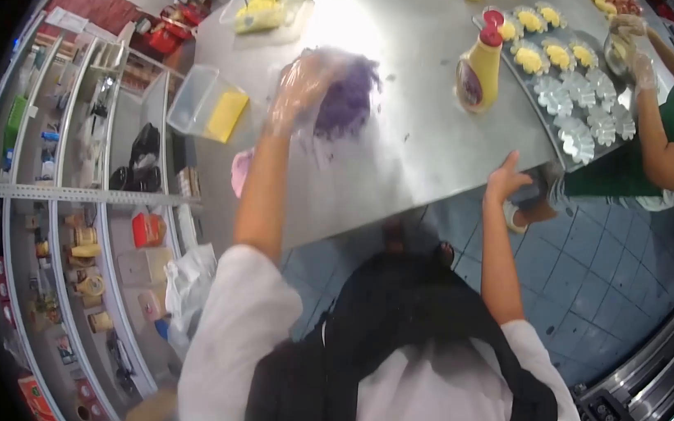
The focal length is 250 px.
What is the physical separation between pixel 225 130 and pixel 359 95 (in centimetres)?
36.7

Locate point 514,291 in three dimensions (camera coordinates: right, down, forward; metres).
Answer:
(0.278, 0.129, 0.313)

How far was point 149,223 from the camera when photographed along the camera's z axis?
125.4cm

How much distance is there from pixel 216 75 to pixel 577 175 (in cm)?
183.9

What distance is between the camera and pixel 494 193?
1.329 ft

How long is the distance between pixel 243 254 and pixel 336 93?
36.0 centimetres

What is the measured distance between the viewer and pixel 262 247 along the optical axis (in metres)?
0.344

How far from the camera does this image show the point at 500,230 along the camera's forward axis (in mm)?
384

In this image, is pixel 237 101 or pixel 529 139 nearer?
pixel 529 139

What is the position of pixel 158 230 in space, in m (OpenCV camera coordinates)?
(-1.137, 0.114, 1.303)

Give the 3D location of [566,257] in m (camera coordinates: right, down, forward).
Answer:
(1.390, 0.287, 1.046)

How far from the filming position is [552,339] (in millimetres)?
1023

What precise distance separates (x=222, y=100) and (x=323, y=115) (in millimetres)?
338

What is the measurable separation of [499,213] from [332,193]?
338 millimetres

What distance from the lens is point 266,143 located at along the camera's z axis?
318mm

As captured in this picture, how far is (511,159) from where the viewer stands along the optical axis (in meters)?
0.409

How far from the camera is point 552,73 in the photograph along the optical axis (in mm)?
351

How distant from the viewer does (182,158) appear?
201.5cm

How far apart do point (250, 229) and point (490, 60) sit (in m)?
0.435
